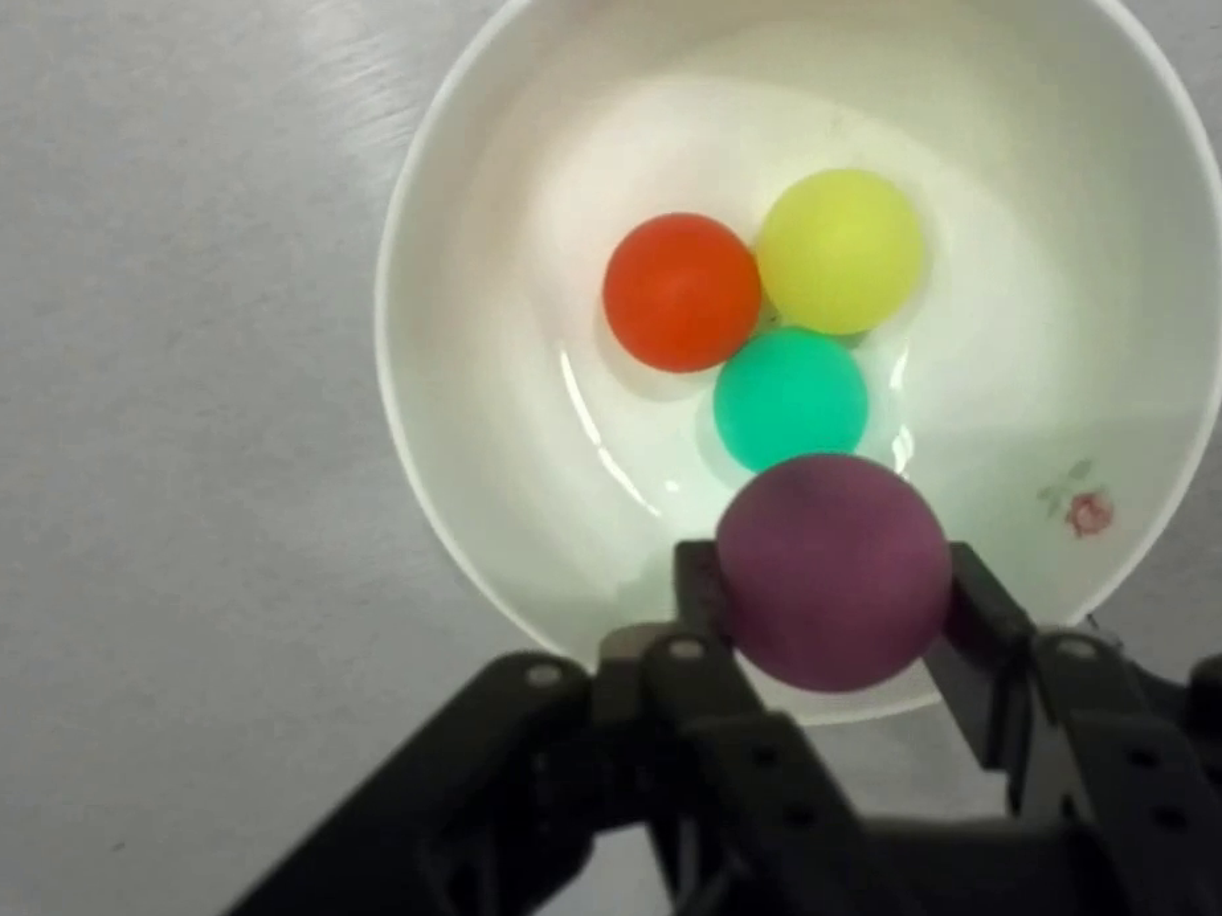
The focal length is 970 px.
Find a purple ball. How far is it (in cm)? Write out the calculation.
Pixel: (833, 573)
Edge pixels: (818, 456), (855, 691)
Apparent size = √((855 − 818)² + (691 − 456)²) = 238 px
True size ≈ 4.0 cm
Depth = focal length × true size ÷ apparent size = 970 × 4.0 ÷ 238 = 16.3 cm
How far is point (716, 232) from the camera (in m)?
0.238
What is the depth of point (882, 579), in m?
0.150
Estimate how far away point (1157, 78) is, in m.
0.183
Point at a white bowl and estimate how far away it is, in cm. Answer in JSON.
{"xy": [1046, 265], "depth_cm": 24.0}
